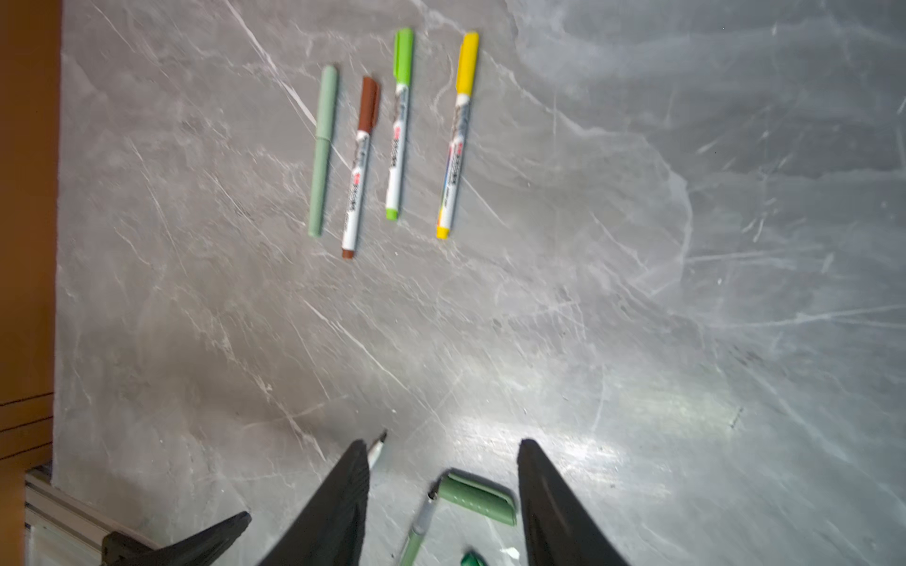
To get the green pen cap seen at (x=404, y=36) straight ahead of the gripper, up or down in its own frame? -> up
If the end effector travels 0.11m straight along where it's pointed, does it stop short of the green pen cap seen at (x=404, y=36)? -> yes
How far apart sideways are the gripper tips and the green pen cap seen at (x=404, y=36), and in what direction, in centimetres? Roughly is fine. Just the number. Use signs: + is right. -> -3
